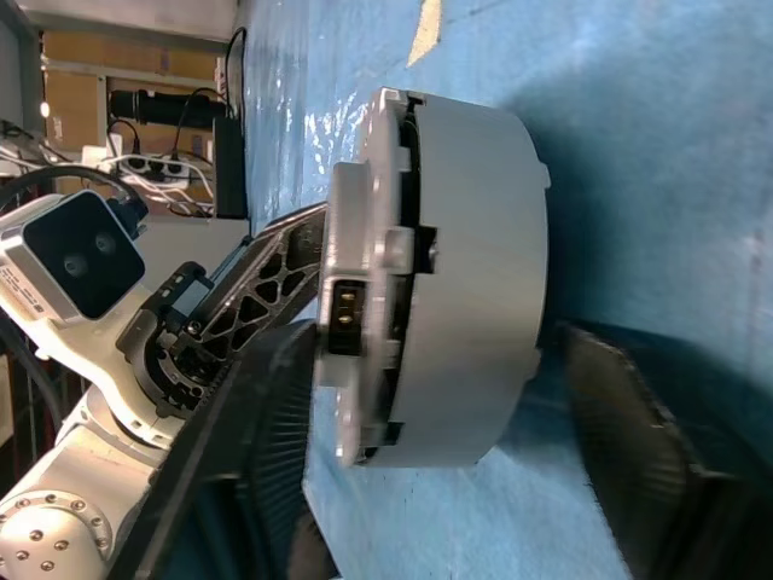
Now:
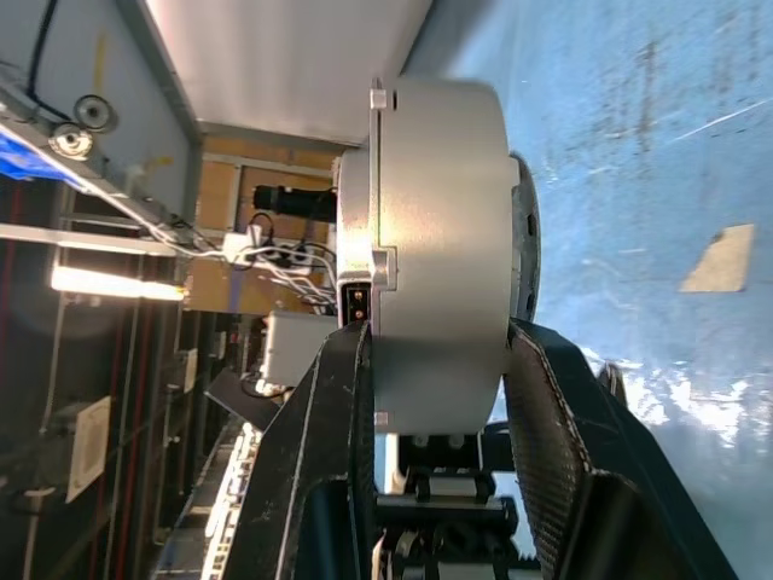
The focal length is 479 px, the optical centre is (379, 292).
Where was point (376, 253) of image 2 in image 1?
moved
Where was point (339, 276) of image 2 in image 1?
moved
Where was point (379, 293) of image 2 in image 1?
moved
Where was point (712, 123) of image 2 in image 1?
out of view
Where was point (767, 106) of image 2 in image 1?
out of view
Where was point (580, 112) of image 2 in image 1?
out of view
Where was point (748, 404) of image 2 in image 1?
hidden
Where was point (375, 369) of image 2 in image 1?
on the gripper
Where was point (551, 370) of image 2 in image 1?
on the gripper
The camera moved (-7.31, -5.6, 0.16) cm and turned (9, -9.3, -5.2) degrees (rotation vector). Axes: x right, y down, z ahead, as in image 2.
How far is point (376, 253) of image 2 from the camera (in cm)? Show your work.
Same point in image 1: it moved, so can't triangulate
Estimated depth ≈ 8.8 cm
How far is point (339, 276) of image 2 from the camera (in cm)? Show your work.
Same point in image 1: it moved, so can't triangulate
Estimated depth ≈ 10.0 cm
